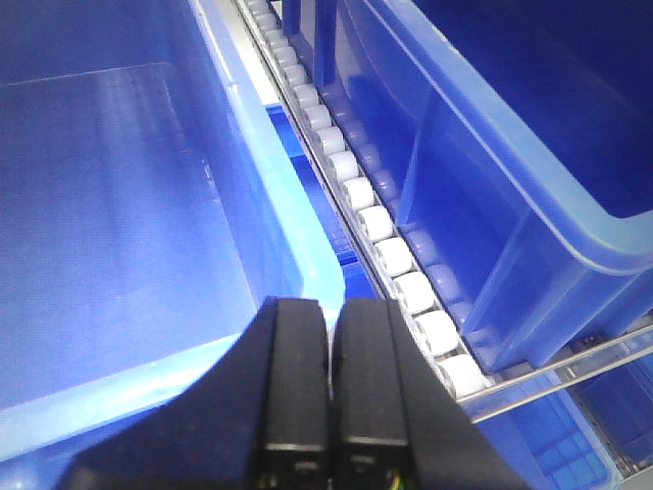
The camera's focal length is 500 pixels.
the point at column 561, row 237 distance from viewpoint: 0.216 m.
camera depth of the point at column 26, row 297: 0.364 m.
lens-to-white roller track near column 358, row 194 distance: 0.460 m.
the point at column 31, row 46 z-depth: 0.489 m.
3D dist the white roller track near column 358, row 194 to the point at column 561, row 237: 0.254 m.
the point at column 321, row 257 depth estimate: 0.201 m.
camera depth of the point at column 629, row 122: 0.518 m.
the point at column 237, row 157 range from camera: 0.291 m.
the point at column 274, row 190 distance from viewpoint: 0.220 m.
